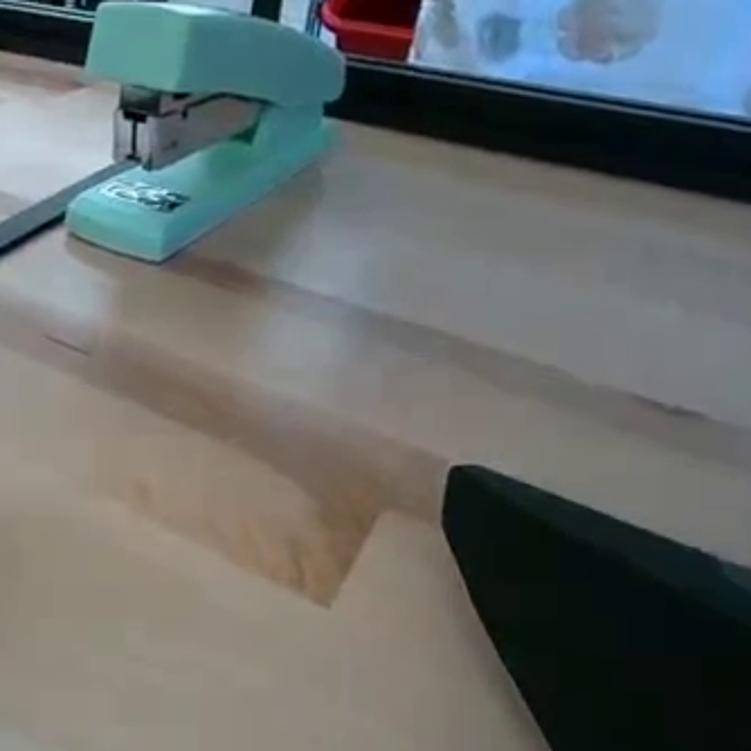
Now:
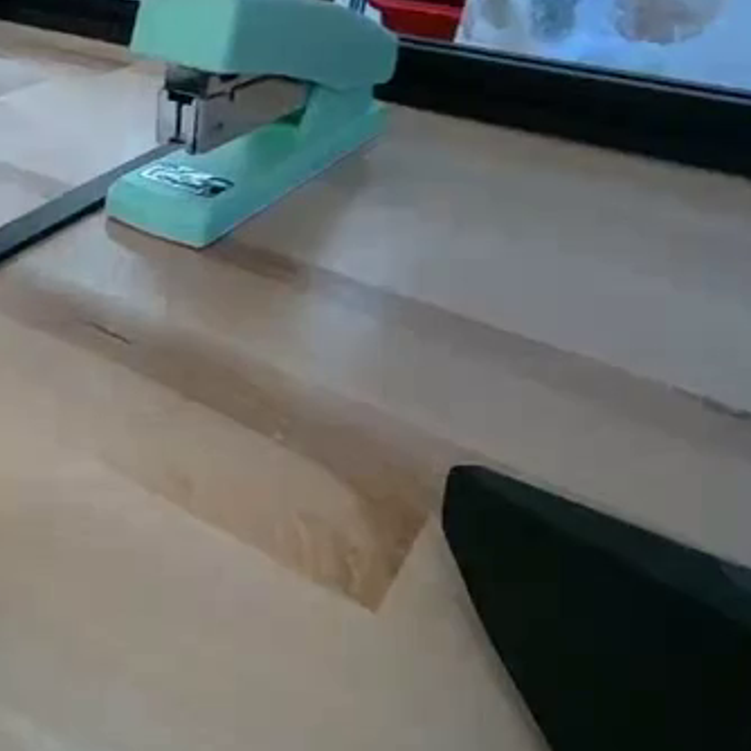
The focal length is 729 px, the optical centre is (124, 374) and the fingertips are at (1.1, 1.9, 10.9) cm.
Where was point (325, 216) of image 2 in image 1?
[282, 230]
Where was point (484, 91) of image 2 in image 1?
[433, 108]
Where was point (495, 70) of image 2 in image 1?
[444, 89]
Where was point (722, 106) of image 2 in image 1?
[658, 123]
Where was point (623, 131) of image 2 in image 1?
[567, 146]
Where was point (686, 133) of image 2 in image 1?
[623, 150]
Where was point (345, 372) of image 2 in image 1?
[305, 381]
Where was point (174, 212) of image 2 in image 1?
[131, 227]
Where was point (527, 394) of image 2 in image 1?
[483, 398]
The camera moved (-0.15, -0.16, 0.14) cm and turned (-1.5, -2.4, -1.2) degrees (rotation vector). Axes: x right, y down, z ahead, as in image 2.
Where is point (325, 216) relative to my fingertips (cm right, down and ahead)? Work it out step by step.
In image 1: (282, 230)
Lens distortion: small
With the camera's turn undone = (282, 230) rotated by (1.5, 2.4, 1.2) degrees = (318, 212)
Shift in x = 318 − 325 = -7 px, too small to triangulate
Estimated depth ≈ 21.3 cm
Right of the camera = (x − centre x) × depth ÷ focal length = (325 − 124) × 21.3 ÷ 729 = 5.9 cm
Down from the camera = (y − centre y) × depth ÷ focal length = (216 − 374) × 21.3 ÷ 729 = -4.6 cm
Offset = (right, down, depth) − fingertips = (5.9, -4.6, 21.3) − (1.1, 1.9, 10.9) = (4.8, -6.5, 10.4) cm
Is that point where the fingertips would close? no
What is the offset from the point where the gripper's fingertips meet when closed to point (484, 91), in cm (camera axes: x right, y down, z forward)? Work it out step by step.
In image 1: (433, 108)
Lens distortion: small
With the camera's turn undone = (433, 108) rotated by (1.5, 2.4, 1.2) degrees = (479, 88)
Shift in x = 479 − 484 = -5 px, too small to triangulate
Estimated depth ≈ 28.3 cm
Right of the camera ≈ 14.1 cm
Down from the camera ≈ -11.1 cm
Offset = (right, down, depth) − fingertips = (14.1, -11.1, 28.3) − (1.1, 1.9, 10.9) = (13.0, -13.0, 17.4) cm
Is that point where the fingertips would close? no
